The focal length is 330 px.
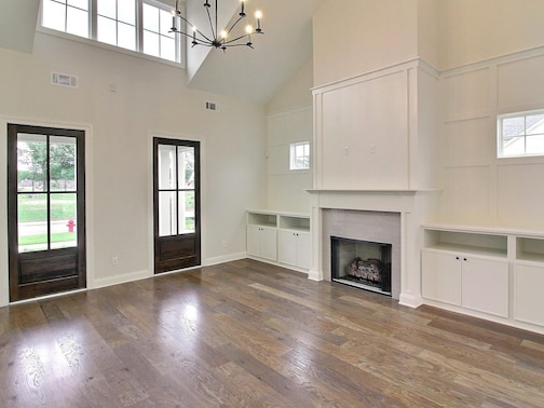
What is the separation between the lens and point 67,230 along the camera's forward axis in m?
4.79

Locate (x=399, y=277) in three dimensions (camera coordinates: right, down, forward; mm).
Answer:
(1632, 937, 4128)

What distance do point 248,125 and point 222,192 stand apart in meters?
1.49

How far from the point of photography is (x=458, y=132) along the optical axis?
13.5 feet

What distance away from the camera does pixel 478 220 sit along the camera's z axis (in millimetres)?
3963

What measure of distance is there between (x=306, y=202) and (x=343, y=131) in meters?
1.86

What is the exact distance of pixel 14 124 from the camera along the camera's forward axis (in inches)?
171

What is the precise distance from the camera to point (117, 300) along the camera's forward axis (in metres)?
4.47

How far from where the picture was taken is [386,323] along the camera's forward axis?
3.49 m

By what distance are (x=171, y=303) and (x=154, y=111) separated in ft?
10.1

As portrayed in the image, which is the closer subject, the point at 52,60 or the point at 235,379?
the point at 235,379

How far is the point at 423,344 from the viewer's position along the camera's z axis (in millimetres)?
2995

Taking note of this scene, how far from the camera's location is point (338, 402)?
226 cm

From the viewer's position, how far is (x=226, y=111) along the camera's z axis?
637cm

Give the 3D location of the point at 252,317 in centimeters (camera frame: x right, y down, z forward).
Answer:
(-21, 127, 374)

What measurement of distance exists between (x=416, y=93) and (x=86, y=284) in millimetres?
5143

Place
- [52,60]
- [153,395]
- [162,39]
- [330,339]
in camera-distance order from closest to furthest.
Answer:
[153,395] → [330,339] → [52,60] → [162,39]

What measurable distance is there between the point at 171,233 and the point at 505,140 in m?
5.09

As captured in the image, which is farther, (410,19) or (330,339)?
(410,19)

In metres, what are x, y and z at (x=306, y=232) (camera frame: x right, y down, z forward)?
(0.58, 0.47, 5.52)

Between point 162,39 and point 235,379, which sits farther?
point 162,39

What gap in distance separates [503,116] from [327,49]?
2552 millimetres

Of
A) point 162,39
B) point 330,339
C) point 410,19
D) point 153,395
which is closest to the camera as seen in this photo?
point 153,395
